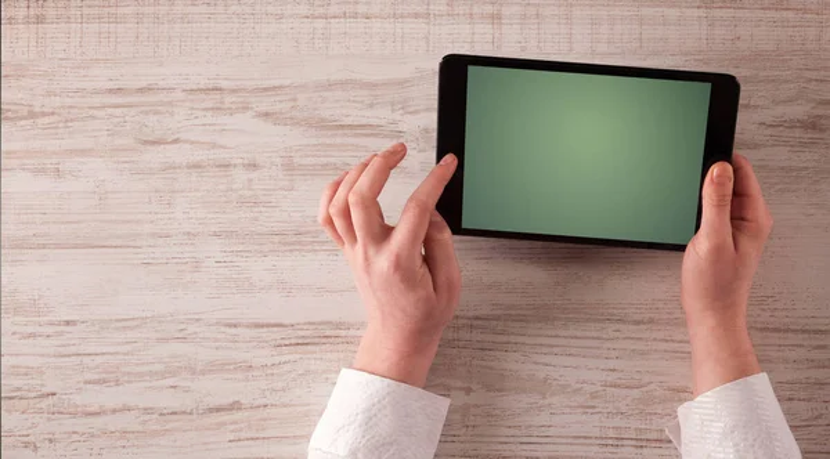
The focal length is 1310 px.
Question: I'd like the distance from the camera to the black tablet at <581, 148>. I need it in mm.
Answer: 883

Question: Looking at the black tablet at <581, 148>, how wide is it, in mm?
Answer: 118

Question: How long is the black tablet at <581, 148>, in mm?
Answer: 198

